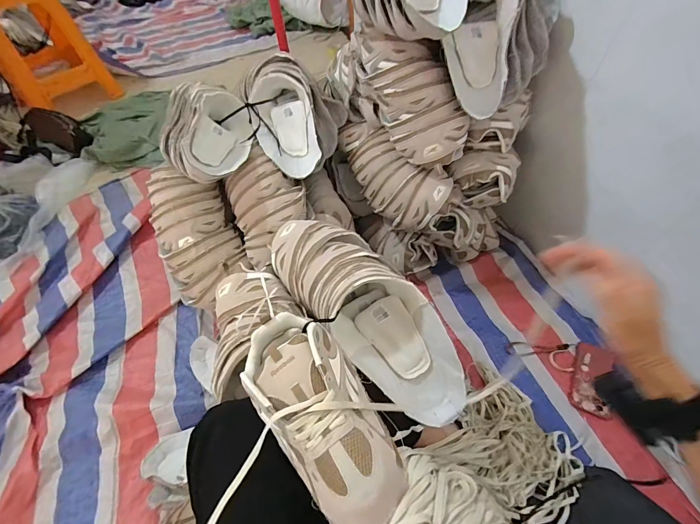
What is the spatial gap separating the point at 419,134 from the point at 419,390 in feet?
1.56

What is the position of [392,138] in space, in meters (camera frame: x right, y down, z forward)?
(0.092, -0.267, 0.738)

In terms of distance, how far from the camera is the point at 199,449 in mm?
418

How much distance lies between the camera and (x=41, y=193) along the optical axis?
1131mm

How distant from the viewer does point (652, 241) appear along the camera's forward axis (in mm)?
669

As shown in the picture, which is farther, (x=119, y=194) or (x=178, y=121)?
(x=119, y=194)

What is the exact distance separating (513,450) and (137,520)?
0.70 metres

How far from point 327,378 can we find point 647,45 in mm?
732

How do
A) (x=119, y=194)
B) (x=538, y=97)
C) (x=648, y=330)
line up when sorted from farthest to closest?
(x=119, y=194) > (x=538, y=97) > (x=648, y=330)

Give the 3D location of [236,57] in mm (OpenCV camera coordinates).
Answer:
(-598, -1075, 1795)

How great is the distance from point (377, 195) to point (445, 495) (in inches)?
22.93

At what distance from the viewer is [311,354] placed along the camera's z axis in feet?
1.35

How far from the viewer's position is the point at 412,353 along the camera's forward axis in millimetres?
548

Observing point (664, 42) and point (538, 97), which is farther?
point (538, 97)

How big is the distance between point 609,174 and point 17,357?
4.536 feet

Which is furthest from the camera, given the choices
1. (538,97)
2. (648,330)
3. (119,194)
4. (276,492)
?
(119,194)

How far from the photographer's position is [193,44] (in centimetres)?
188.6

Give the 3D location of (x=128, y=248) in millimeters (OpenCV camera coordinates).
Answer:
(-660, -41, 1017)

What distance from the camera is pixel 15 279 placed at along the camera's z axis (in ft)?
3.17

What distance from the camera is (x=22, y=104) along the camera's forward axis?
1.41m

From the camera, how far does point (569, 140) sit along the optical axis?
77.4cm

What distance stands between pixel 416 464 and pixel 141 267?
0.94 meters

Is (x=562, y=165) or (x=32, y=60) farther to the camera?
(x=32, y=60)
